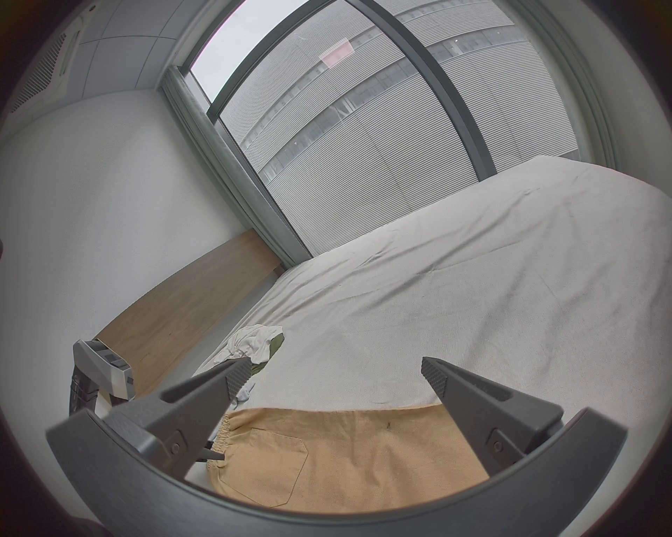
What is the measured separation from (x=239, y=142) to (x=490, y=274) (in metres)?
1.81

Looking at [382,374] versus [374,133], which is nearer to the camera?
[382,374]

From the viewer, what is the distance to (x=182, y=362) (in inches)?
28.72

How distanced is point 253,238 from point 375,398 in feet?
4.76

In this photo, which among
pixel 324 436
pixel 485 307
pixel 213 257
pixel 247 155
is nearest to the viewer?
pixel 324 436

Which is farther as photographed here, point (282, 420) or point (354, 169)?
point (354, 169)

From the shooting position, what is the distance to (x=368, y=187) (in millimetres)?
1124

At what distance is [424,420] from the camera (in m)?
0.16

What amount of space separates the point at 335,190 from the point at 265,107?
86.0cm

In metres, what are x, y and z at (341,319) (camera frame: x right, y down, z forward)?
(0.017, 0.135, 0.477)

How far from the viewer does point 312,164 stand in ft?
3.82

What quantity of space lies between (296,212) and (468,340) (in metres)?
1.39

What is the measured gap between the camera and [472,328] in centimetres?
23.7

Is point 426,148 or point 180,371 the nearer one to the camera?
point 180,371

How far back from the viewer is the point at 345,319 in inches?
18.49

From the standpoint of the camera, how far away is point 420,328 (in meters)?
0.31

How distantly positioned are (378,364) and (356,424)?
0.11 metres

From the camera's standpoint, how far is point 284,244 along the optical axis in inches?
55.65

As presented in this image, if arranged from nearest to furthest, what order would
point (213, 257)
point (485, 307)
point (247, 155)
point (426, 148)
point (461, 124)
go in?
point (485, 307)
point (461, 124)
point (426, 148)
point (213, 257)
point (247, 155)

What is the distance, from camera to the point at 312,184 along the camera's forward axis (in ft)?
4.06

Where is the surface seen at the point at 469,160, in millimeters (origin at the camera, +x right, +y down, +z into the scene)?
(805, -650, 828)

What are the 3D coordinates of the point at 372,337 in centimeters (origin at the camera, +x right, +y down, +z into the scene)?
(7.6, 14.1, 35.9)

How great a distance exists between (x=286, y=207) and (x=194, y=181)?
0.81 meters
